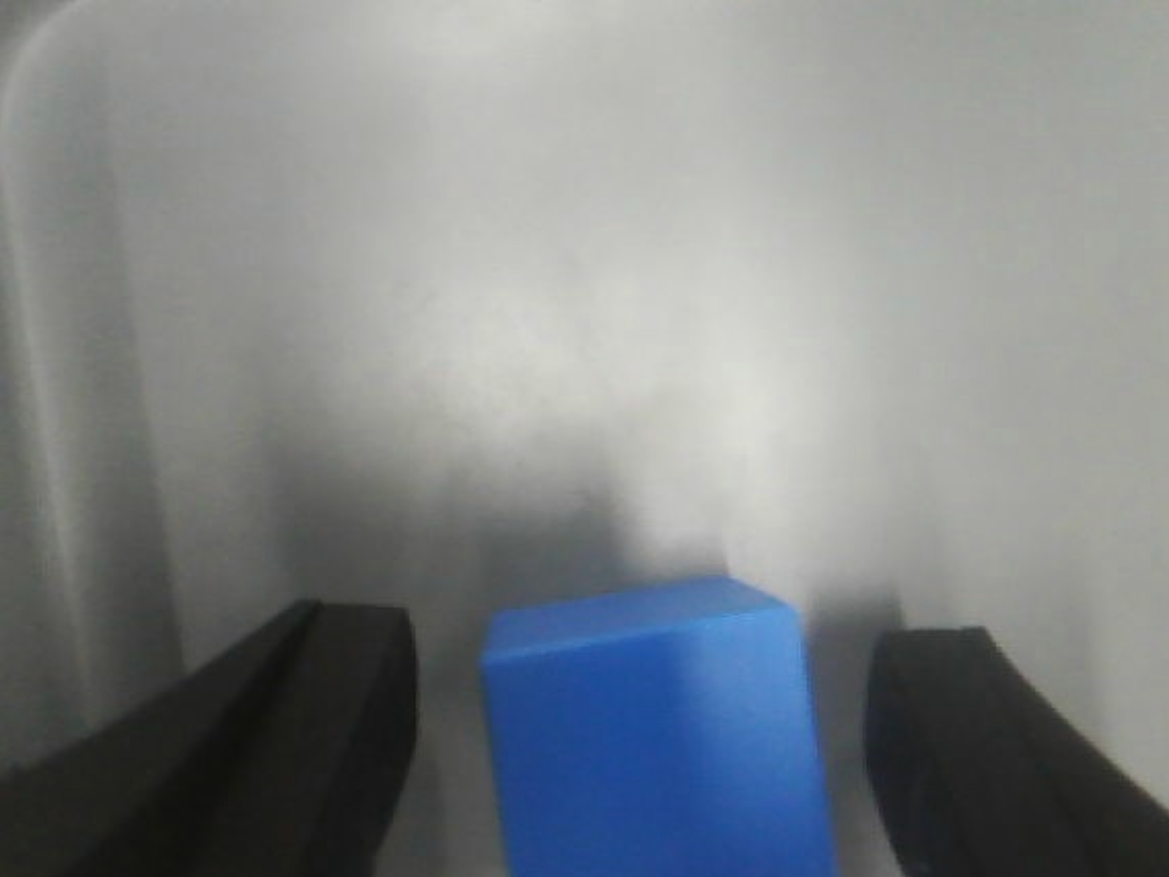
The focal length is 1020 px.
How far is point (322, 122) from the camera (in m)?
0.137
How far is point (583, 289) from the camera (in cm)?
13.9
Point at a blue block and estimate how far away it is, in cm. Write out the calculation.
Location: (659, 762)
Edge pixels: (500, 799), (818, 752)
Size in the image = √((818 − 500)² + (799 − 752)²) = 321 px
Physical size ≈ 3.5 cm
Depth = focal length × physical size / size in the image = 1020 × 3.5 / 321 = 11.1 cm
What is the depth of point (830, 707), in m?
0.141
